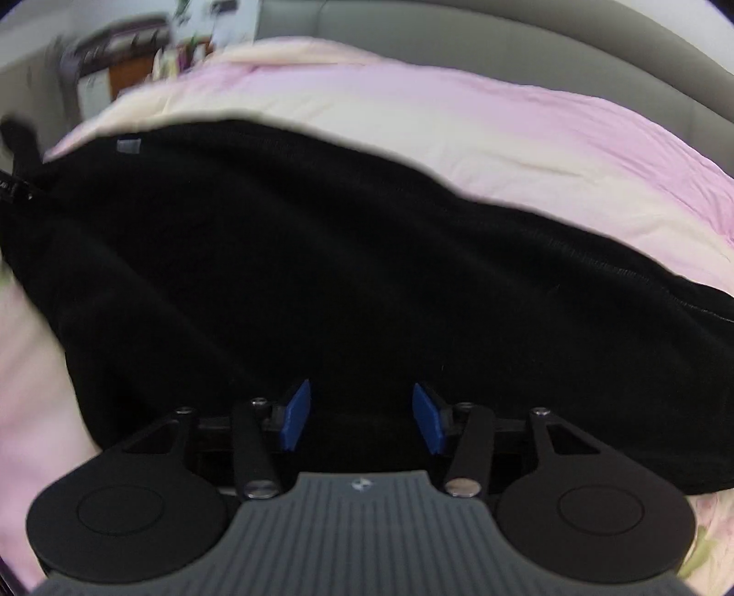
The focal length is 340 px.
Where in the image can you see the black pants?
(321, 256)

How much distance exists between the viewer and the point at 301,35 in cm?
94.9

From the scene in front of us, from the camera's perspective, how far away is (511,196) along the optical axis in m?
0.313

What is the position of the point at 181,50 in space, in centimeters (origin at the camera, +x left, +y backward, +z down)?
(91.2, -118.9, -131.3)

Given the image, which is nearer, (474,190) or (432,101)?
(474,190)

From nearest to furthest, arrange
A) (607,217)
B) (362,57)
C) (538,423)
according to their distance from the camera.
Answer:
1. (538,423)
2. (607,217)
3. (362,57)

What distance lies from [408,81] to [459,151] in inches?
14.36

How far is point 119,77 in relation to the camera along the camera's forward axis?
1158 mm

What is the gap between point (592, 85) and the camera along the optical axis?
66.6 centimetres

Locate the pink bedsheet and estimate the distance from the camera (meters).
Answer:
(504,133), 0.441 meters

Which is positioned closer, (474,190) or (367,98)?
(474,190)

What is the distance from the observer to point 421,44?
818 millimetres

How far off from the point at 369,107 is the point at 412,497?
54.4cm

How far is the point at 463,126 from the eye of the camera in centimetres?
44.2

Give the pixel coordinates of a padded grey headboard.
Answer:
(482, 41)

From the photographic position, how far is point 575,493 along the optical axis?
0.050 metres

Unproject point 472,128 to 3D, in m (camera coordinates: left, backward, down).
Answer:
(-0.163, -0.440, -0.268)

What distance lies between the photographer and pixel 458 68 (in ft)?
2.640

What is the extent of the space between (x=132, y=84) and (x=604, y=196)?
6.826 feet

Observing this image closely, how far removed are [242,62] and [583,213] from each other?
0.914m
